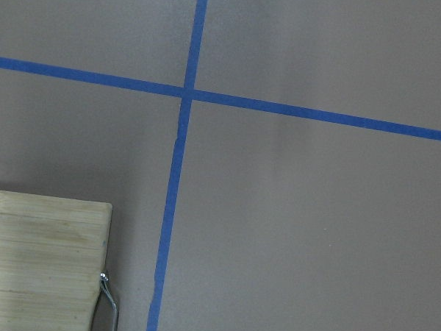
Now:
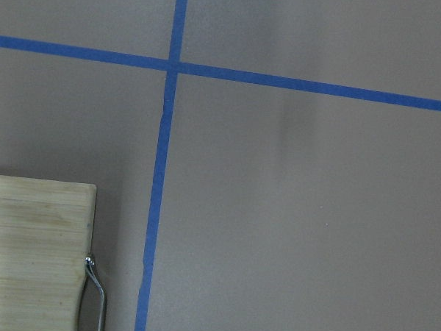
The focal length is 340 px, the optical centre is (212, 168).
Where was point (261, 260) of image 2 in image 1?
[266, 278]
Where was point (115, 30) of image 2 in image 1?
[134, 58]
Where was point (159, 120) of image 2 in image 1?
[173, 144]
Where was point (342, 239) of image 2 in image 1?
[343, 260]
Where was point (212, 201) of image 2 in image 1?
[221, 222]
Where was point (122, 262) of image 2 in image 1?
[134, 278]
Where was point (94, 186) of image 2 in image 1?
[110, 205]
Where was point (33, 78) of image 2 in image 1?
[55, 101]
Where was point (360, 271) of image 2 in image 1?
[360, 291]
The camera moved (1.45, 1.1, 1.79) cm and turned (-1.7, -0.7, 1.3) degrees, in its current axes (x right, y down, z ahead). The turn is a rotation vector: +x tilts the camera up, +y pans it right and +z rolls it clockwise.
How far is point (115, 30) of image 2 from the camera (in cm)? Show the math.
Match in image 1: (134, 58)
Lens distortion: small
Without the rotation = (134, 58) rotated by (1.7, 0.7, -1.3) degrees = (135, 49)
Shift in x = 135 − 115 = 20 px
Pixels from centre = 135 − 212 = -77 px
Depth = (focal length × move right − pixels from centre × move ahead) / shift = (340 × 1.45 − (-77) × 1.79) / 20 = (493 − (-137.83)) / 20 = 630.83 / 20 = 31.5 cm
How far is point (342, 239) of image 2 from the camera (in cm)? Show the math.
Match in image 1: (343, 260)
Lens distortion: small
Without the rotation = (343, 260) rotated by (1.7, 0.7, -1.3) degrees = (349, 247)
Shift in y = 247 − 239 = 8 px, too small to triangulate
Depth ≈ 33.3 cm
